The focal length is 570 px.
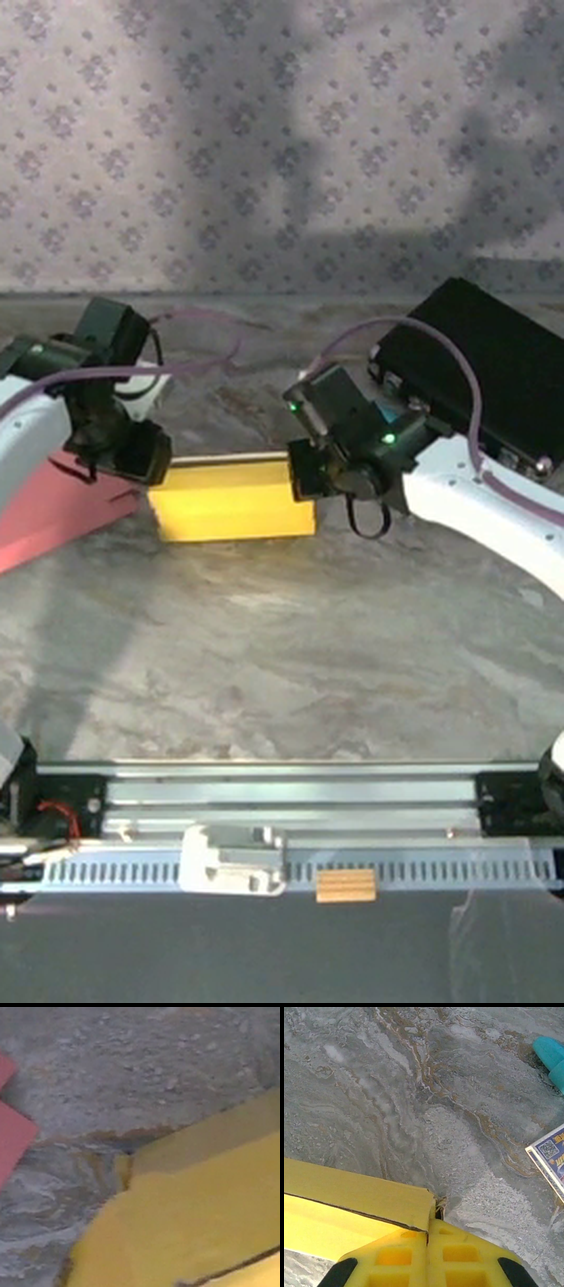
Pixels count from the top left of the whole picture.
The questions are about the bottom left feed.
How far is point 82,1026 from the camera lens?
241mm

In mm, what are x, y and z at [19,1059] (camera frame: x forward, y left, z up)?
(242, 52, 37)

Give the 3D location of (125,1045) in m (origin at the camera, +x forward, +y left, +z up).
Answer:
(0.242, 0.006, 0.043)

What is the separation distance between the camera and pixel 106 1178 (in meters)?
0.250

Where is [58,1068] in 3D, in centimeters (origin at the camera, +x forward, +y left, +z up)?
(24.3, 3.5, 3.4)

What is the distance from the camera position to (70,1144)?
247 millimetres

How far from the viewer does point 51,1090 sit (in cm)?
24.4

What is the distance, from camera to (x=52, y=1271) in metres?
0.254

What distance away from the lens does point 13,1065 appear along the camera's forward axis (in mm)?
241

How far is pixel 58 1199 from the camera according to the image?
25.0 centimetres

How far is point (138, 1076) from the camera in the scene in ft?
0.801

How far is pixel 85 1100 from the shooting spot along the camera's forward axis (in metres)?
0.245
